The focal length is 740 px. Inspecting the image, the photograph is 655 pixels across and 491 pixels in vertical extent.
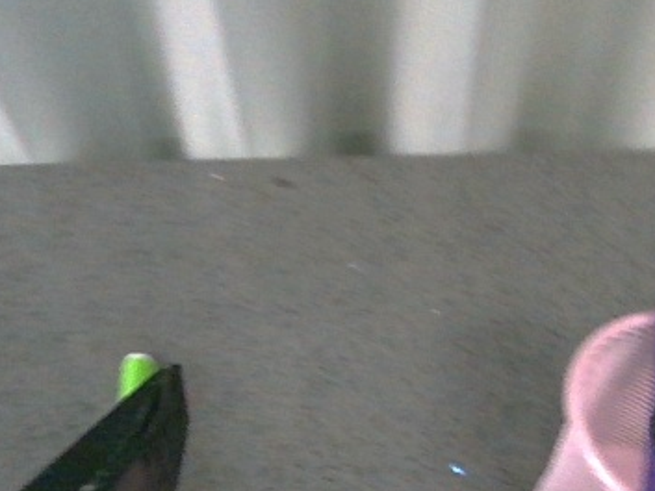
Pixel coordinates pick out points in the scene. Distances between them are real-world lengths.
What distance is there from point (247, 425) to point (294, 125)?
208mm

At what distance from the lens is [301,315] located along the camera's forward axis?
0.440m

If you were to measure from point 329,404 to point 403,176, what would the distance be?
8.18 inches

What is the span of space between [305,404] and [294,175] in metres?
0.204

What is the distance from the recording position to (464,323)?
0.433m

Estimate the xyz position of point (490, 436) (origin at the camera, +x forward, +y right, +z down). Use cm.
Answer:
(37.5, 8.3, 9.7)

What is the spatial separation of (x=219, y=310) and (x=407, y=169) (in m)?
0.186

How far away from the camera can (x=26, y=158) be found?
50.3 cm

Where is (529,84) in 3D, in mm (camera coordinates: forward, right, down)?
(485, 134, -107)

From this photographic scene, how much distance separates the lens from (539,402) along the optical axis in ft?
1.275

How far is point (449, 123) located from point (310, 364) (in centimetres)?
18.8

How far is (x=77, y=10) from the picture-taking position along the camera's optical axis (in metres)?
0.470

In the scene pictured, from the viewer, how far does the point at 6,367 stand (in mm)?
417

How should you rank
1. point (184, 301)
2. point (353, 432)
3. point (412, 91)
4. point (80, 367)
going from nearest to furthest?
1. point (353, 432)
2. point (80, 367)
3. point (184, 301)
4. point (412, 91)

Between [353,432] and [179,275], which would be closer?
[353,432]

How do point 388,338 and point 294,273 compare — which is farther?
point 294,273

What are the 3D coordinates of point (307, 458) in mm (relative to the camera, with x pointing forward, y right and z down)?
(368, -10, 106)

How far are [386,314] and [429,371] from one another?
48mm

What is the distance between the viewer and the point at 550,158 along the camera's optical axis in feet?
1.811

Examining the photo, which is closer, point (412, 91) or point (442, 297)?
point (442, 297)

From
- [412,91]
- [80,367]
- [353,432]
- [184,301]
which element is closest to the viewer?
[353,432]

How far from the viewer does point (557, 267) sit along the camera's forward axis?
466 mm

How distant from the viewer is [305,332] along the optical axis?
0.430 m
